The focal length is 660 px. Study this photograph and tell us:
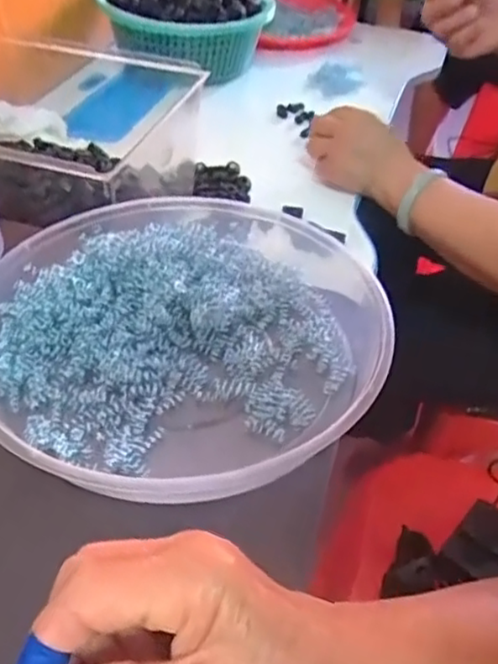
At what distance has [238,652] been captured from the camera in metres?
0.210

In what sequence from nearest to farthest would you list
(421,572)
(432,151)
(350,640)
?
(350,640) → (421,572) → (432,151)

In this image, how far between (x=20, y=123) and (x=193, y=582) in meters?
0.679

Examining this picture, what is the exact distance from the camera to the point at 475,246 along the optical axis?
1.902 ft

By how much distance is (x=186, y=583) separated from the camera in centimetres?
21.5

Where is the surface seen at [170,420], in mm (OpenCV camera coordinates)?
(-43, 48, 361)

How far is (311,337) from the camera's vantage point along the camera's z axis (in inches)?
15.75

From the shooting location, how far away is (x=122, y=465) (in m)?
0.332

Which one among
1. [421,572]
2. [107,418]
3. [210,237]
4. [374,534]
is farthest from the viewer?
[374,534]

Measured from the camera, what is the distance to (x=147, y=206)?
1.486 feet

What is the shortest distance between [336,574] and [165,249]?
0.407 meters

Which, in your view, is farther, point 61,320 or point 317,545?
point 317,545

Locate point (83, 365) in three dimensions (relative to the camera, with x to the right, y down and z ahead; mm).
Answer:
(-95, 19, 381)

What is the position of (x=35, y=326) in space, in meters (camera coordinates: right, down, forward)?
(-0.127, -0.003, 0.395)

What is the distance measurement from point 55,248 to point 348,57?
769 millimetres

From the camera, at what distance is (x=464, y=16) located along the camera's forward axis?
68.2 centimetres

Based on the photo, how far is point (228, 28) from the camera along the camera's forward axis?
2.703 ft

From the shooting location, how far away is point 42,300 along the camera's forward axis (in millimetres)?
403

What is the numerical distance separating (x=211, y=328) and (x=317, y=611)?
0.200 meters

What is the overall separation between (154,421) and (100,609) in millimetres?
150

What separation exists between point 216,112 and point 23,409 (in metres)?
0.678

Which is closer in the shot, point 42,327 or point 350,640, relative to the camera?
point 350,640

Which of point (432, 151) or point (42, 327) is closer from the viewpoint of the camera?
point (42, 327)
